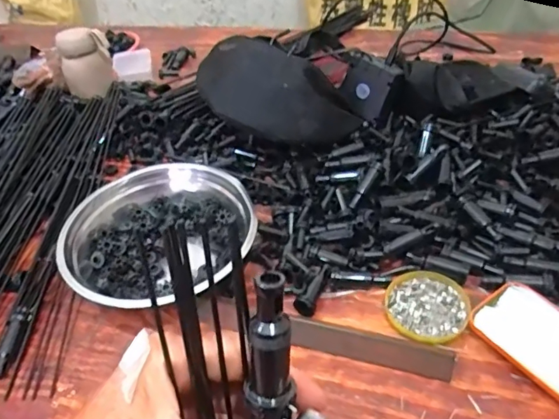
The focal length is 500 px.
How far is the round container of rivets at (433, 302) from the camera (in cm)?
52.3
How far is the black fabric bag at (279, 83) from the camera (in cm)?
70.7
